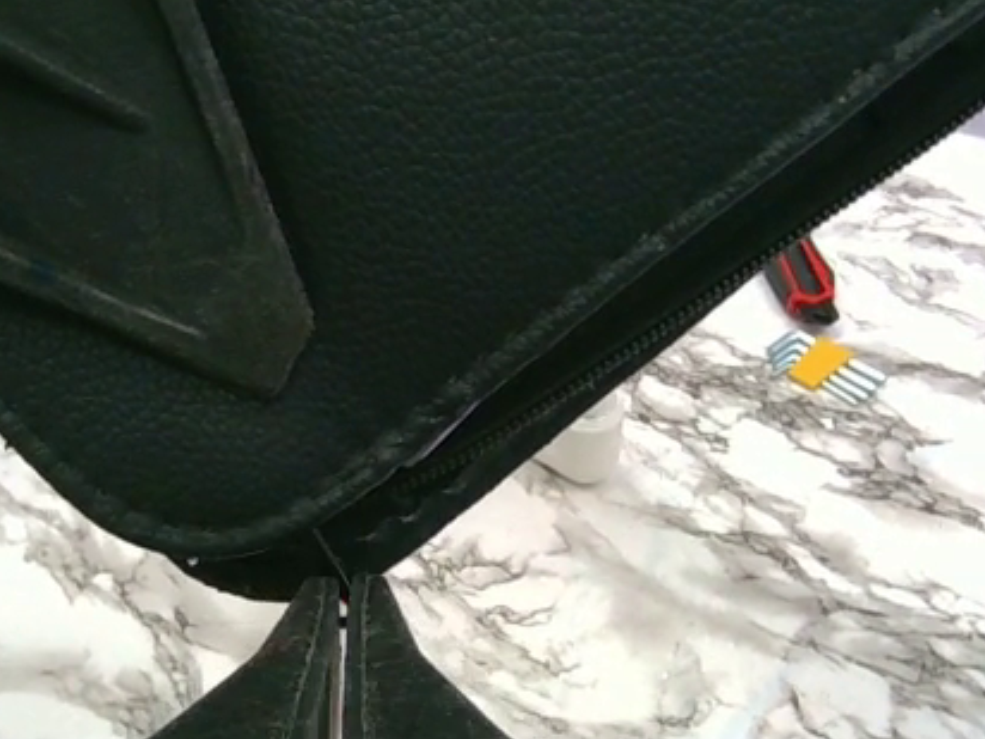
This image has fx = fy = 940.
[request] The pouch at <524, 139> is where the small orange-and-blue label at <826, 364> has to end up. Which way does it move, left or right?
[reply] left
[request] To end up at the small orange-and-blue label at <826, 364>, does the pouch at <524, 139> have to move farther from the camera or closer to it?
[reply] farther
